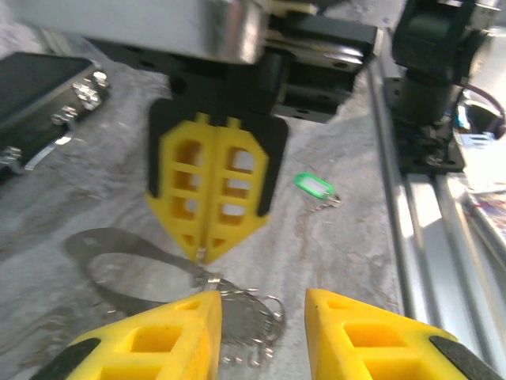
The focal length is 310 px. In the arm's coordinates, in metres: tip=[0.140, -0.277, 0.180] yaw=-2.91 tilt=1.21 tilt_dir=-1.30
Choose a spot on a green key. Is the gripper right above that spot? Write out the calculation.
Green key: pixel (315, 185)
Spot straight below the gripper: below the image
Offset right in the image ≈ 0.044 m
Offset up in the image ≈ 0.207 m
Image right, in the arm's axes = (cos(yaw), sin(yaw)) = (cos(-2.91), sin(-2.91)) = (-0.973, -0.230)
Image up, in the arm's axes = (-sin(yaw), cos(yaw)) = (0.230, -0.973)
Move = offset right × image right + offset up × image up = 0.044 × (-0.973, -0.230) + 0.207 × (0.230, -0.973) = (0.005, -0.212) m
Goal = tip + move = (0.140, -0.277) + (0.005, -0.212) = (0.145, -0.489) m
Distance to move = √(0.005² + (-0.212)²) = 0.212 m
Lined up (within 0.02 m)? 0.212 ≥ 0.02, so no
